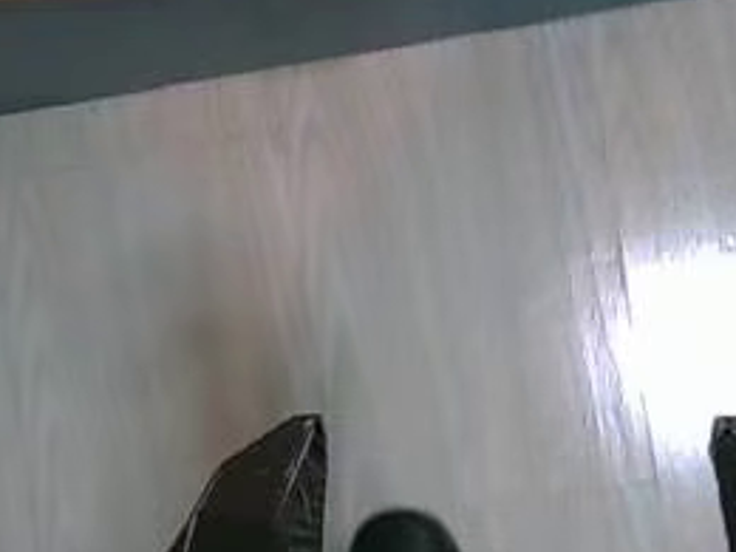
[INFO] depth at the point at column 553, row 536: 63.2 cm.
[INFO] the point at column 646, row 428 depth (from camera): 63.1 cm.
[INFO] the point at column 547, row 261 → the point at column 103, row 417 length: 26.7 cm.
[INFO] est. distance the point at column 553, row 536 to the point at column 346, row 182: 23.1 cm.
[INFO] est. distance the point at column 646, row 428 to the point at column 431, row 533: 13.3 cm.
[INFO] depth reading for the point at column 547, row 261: 64.9 cm.
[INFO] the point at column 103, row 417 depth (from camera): 65.6 cm.
